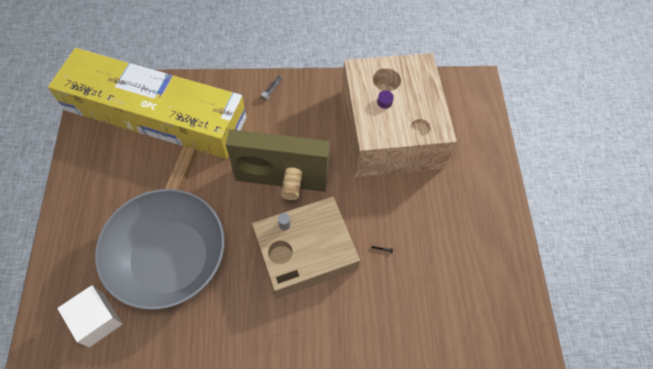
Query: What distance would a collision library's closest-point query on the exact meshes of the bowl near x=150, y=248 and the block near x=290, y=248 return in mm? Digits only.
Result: 37
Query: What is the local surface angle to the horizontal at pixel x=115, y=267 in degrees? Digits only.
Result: 52
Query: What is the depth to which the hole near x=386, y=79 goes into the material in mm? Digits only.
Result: 37
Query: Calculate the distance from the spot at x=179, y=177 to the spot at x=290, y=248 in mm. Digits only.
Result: 187
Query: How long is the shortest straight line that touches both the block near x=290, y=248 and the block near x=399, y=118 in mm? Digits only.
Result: 59
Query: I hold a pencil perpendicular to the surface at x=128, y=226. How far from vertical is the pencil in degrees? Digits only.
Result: 52
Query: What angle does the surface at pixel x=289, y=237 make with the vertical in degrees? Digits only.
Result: 89
